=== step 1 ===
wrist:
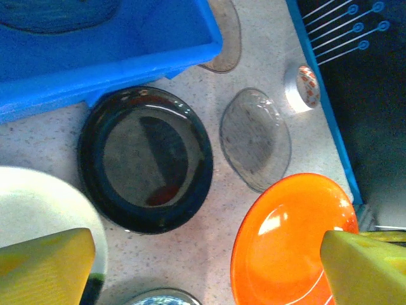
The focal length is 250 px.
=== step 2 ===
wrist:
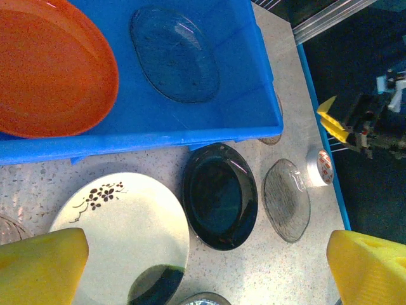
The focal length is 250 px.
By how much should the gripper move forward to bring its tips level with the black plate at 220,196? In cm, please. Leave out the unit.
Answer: 22.7
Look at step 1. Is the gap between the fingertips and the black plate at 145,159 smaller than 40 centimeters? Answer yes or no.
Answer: yes
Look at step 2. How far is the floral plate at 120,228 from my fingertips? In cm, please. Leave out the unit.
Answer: 19.7
